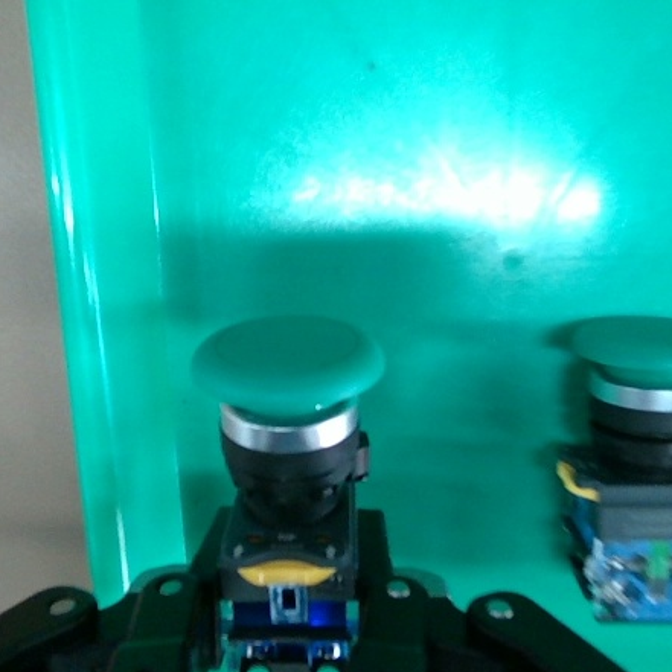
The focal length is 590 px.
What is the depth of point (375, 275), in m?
0.18
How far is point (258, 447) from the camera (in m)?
0.12
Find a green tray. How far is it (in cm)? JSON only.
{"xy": [462, 160], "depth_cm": 17.1}
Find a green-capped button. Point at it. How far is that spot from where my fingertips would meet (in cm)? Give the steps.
Where the fingertips would meet: at (303, 546), depth ≈ 16.4 cm
Green-capped button: at (282, 368), depth ≈ 12.3 cm
Ahead = object depth − fingertip depth = 12.3 − 16.4 = -4.1 cm
Right of the fingertips ≈ -0.2 cm
Down from the fingertips ≈ -5.2 cm
Distance = √(ahead² + right² + down²) = √((-4.1)² + (-0.2)² + (-5.2)²) = 6.6 cm
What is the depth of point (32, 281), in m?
0.19
